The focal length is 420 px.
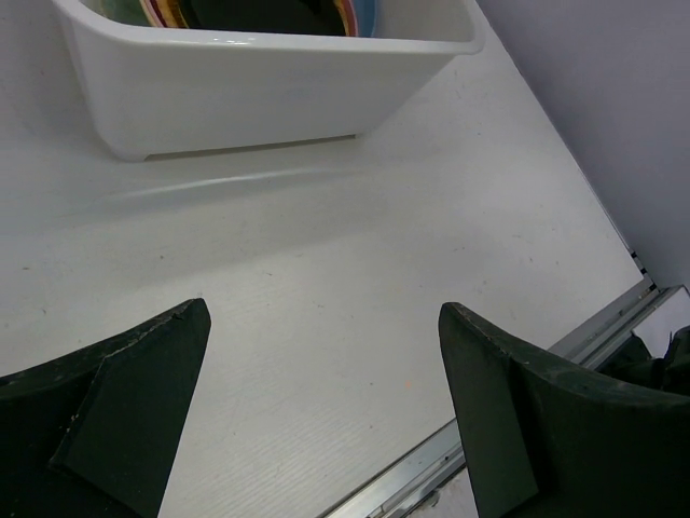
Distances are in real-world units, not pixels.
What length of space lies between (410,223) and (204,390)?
11.18 inches

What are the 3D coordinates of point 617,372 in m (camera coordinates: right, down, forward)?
(0.353, 0.138, 0.527)

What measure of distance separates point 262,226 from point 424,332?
0.20m

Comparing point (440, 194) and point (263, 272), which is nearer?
point (263, 272)

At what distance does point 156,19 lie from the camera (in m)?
0.32

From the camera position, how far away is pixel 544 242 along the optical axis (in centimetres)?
58.5

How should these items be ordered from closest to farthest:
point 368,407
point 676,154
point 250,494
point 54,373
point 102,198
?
point 54,373 < point 250,494 < point 102,198 < point 368,407 < point 676,154

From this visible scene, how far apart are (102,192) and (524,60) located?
0.75 meters

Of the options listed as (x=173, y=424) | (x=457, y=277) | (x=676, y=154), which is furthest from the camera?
(x=676, y=154)

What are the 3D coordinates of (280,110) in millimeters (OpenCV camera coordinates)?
(-47, -129, 358)

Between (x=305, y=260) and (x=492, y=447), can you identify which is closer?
(x=492, y=447)

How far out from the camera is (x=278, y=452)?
33.9cm

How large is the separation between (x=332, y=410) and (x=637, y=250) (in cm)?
64.4

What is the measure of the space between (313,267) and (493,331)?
12.18 inches

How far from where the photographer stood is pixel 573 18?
69.2 cm

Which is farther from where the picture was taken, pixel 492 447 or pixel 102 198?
pixel 102 198

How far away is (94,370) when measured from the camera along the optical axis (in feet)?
0.28

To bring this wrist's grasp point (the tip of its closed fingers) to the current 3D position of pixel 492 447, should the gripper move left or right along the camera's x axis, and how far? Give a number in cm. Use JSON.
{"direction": "right", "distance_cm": 4.2}

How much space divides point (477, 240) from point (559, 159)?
27.5cm

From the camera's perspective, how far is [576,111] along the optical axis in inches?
28.74

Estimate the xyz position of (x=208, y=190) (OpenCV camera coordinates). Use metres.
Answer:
(-0.119, -0.067, 0.393)

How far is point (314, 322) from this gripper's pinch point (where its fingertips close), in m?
0.25

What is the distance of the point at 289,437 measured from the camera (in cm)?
34.7

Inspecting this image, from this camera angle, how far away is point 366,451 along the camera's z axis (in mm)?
371

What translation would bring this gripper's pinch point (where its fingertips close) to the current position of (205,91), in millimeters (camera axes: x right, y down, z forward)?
(-86, -136, 144)

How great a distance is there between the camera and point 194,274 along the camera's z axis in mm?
360

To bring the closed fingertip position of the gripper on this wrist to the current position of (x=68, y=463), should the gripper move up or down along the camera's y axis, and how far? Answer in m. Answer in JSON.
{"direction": "down", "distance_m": 0.019}
